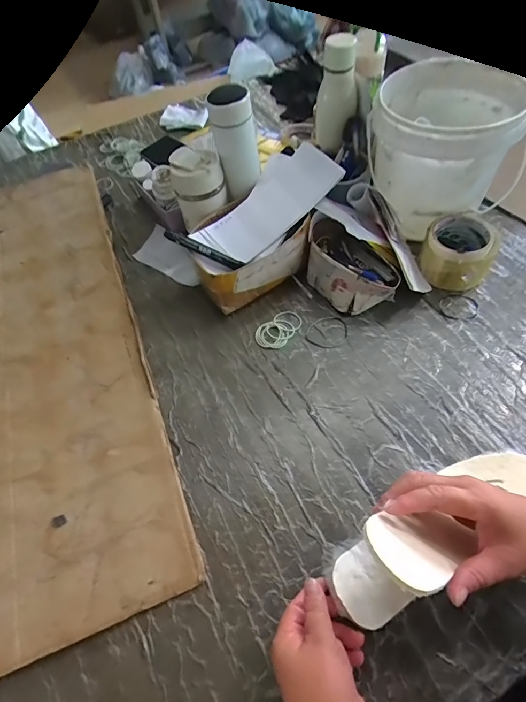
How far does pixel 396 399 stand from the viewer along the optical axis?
513 millimetres

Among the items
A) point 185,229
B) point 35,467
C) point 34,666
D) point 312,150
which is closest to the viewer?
point 34,666

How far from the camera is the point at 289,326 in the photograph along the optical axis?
1.956 ft

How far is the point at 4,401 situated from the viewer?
532mm

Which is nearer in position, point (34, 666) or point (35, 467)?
point (34, 666)

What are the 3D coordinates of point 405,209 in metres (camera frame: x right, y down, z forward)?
(0.221, -0.219, 0.596)

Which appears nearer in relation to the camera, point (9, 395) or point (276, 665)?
point (276, 665)

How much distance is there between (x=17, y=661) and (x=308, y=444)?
1.207 ft

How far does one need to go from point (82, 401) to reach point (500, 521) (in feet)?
1.61

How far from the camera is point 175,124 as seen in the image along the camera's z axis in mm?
906

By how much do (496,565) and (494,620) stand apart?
12.3 centimetres

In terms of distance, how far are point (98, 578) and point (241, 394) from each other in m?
0.27

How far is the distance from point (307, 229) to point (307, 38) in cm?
222.0

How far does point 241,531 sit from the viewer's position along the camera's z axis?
17.32 inches

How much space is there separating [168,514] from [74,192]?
0.65 metres

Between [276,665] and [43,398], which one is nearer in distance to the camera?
[276,665]

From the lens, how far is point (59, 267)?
662 millimetres

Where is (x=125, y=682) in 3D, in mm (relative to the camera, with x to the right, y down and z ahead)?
(-133, 321, 373)

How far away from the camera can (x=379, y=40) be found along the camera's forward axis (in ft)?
1.89

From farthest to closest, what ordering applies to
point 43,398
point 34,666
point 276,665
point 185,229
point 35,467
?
point 185,229
point 43,398
point 35,467
point 34,666
point 276,665

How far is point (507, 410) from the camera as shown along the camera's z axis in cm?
48.5

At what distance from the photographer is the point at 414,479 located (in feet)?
1.14

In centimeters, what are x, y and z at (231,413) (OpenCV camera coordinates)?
(-4.3, 8.6, 52.5)
